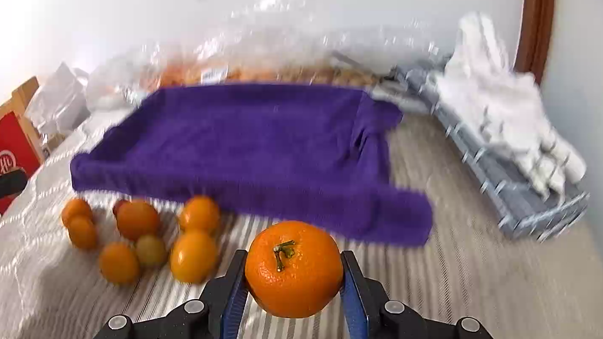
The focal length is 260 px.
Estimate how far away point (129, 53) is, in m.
0.403
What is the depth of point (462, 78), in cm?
26.1
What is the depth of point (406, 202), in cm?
18.7
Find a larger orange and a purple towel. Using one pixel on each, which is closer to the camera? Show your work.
Larger orange: pixel (292, 268), depth ≈ 9.5 cm
Purple towel: pixel (287, 152), depth ≈ 27.6 cm
Compare the depths: 9.5 < 27.6
Answer: larger orange
